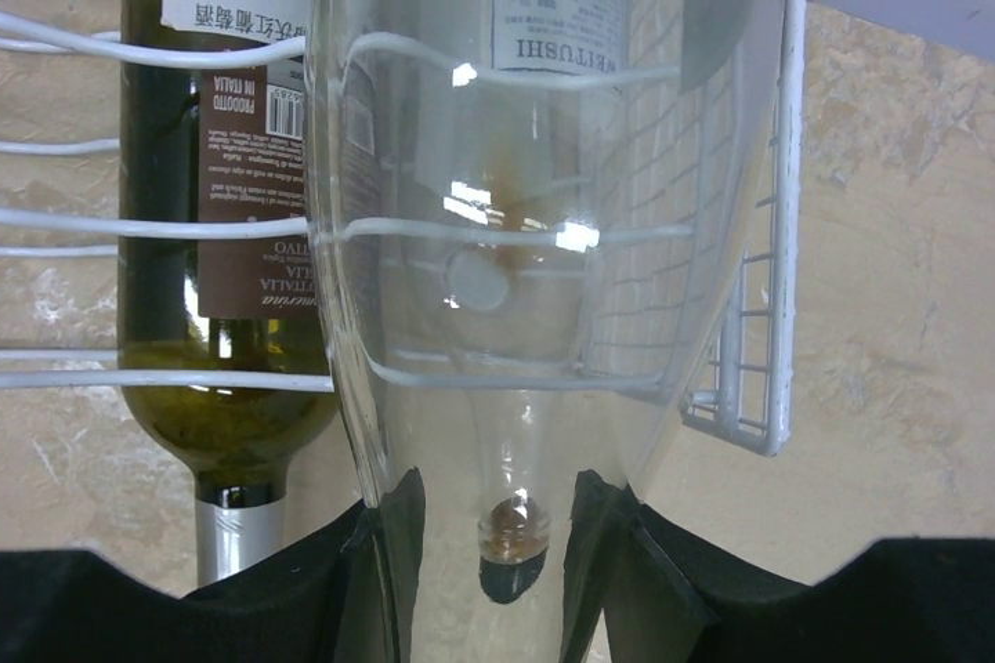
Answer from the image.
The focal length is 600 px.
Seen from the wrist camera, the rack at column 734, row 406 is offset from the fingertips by 0.06 m right.
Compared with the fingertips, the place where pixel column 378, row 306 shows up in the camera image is higher.
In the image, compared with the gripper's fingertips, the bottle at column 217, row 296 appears higher.
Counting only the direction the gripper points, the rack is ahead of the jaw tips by 0.01 m.
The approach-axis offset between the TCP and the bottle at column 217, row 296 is 0.05 m.
